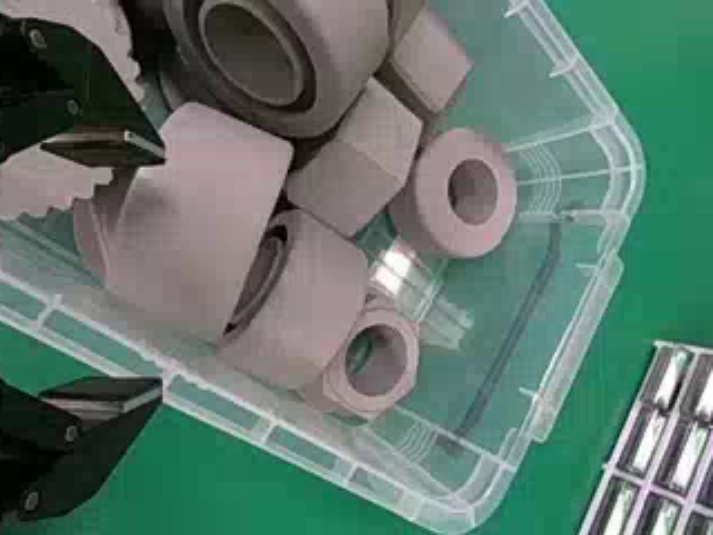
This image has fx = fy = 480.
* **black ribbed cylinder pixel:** not found
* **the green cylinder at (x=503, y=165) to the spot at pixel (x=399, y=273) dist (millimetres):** not found
